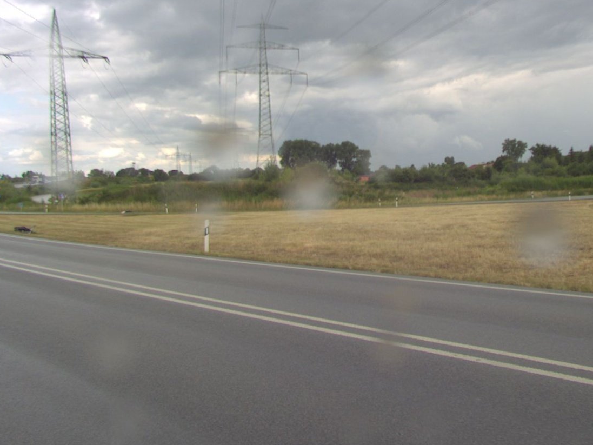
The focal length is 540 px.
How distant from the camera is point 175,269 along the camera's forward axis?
13.4 m

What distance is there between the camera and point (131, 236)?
2844cm

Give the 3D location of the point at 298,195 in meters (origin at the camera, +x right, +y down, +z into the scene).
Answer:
(0.36, -3.90, 79.29)

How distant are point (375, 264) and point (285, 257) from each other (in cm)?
366

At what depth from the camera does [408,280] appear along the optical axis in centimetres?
1019

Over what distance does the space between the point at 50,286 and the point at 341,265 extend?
6048 mm

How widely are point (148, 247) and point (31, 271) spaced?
841cm

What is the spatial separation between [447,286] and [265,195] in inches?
2784

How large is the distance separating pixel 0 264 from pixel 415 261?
439 inches

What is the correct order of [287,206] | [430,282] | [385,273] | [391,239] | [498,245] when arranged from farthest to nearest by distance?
[287,206]
[391,239]
[498,245]
[385,273]
[430,282]

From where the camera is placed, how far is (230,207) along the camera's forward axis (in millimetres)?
76569

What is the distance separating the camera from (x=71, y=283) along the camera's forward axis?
36.8 ft

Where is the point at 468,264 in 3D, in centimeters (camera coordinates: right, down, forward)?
(422, 100, 1293)

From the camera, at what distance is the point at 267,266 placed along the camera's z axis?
1356cm

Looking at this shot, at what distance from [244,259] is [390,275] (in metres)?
5.40

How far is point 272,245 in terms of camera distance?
2003cm

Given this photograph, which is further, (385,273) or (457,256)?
(457,256)

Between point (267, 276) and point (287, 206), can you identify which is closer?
point (267, 276)

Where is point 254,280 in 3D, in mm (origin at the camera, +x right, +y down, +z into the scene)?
(-802, 1120, 10908)

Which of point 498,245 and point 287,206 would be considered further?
point 287,206

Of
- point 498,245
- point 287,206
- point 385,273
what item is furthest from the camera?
point 287,206

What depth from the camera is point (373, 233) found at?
24264 mm

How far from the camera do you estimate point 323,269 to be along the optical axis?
40.8 ft
